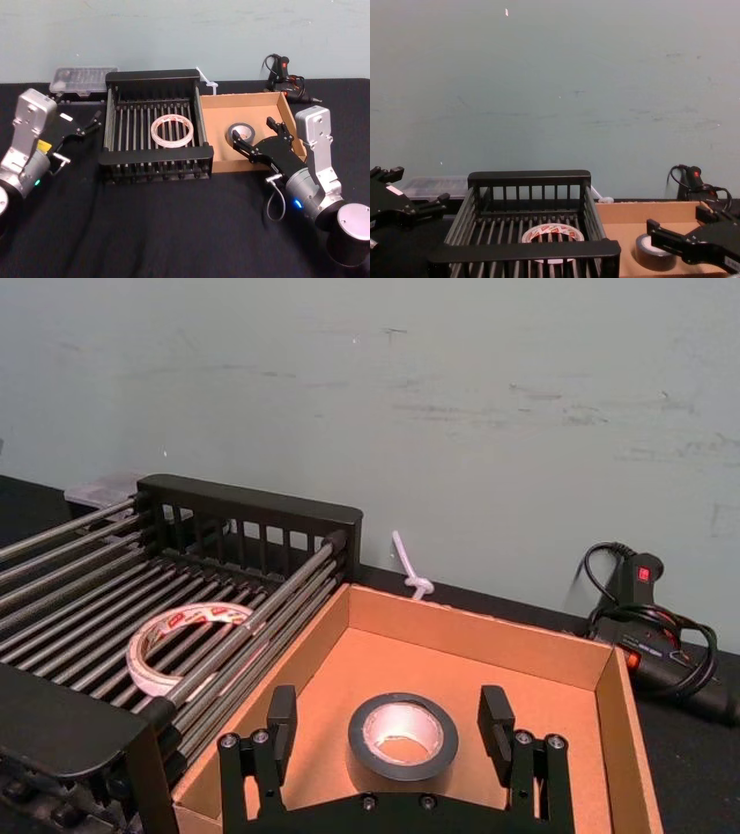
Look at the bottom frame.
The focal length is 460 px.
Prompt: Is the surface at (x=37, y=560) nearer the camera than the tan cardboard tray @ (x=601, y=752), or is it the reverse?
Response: tan cardboard tray @ (x=601, y=752)

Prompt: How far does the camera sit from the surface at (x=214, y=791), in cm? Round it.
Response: 22

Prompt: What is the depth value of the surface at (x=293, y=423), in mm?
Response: 445

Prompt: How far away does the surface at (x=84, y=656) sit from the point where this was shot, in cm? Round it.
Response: 31

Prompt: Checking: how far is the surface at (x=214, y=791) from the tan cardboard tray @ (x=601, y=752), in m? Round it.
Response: 0.22

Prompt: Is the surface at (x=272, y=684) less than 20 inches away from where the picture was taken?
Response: Yes.

